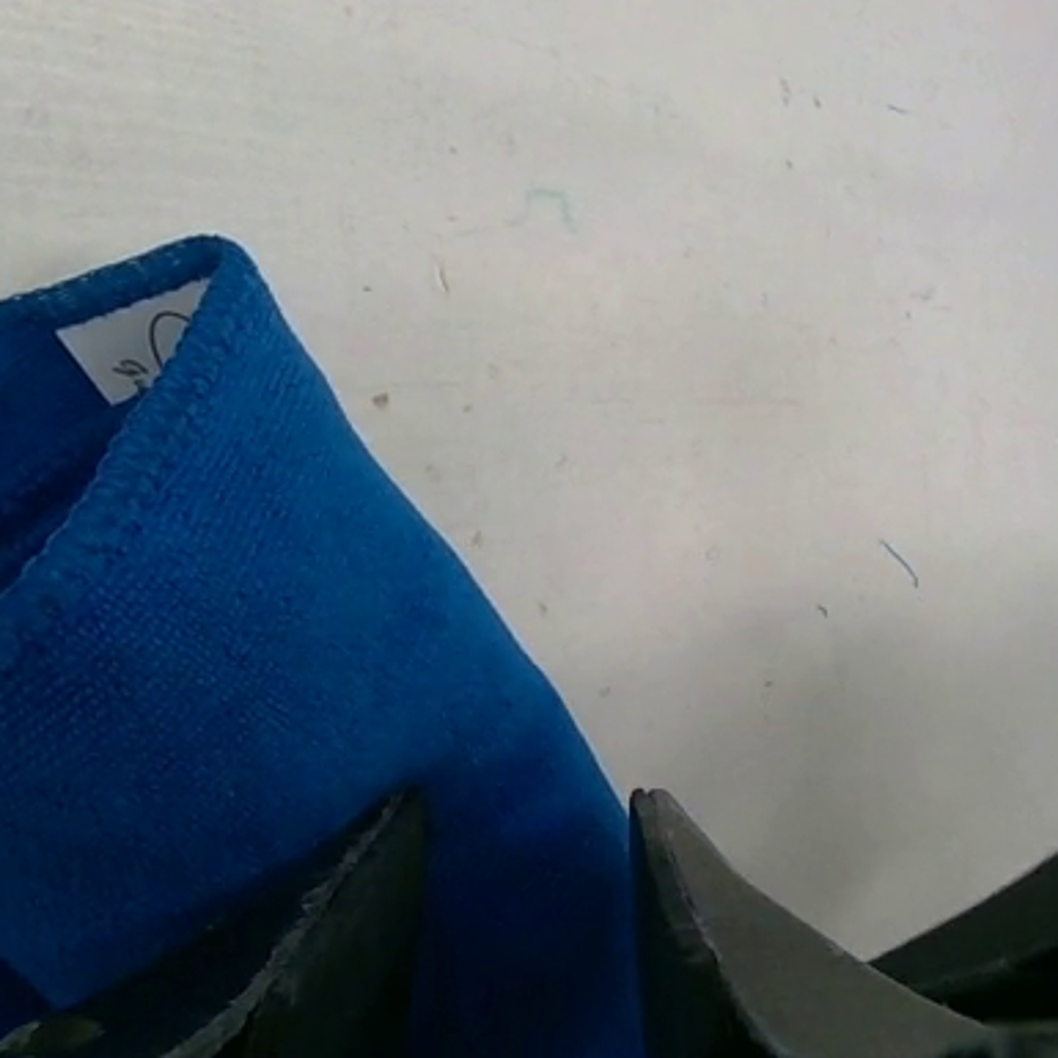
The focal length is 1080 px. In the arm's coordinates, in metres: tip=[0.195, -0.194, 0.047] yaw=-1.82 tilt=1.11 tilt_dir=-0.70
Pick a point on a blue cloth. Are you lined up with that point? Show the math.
Blue cloth: at (166, 633)
Going straight down, the gripper lands at: (524, 806)
Offset right in the picture: about -0.052 m
Offset up in the picture: about 0.020 m
Picture right, in the arm's axes = (cos(yaw), sin(yaw)) = (cos(-1.82), sin(-1.82)) = (-0.247, -0.969)
Picture up, in the arm's axes = (-sin(yaw), cos(yaw)) = (0.969, -0.247)
Move = offset right * picture right + offset up * picture up = -0.052 * (-0.247, -0.969) + 0.020 * (0.969, -0.247) = (0.032, 0.045) m
Goal = tip + move = (0.195, -0.194) + (0.032, 0.045) = (0.227, -0.149) m
Distance to move = sqrt(0.032^2 + 0.045^2) = 0.055 m
Lined up (within 0.02 m)? 0.055 >= 0.02, so no
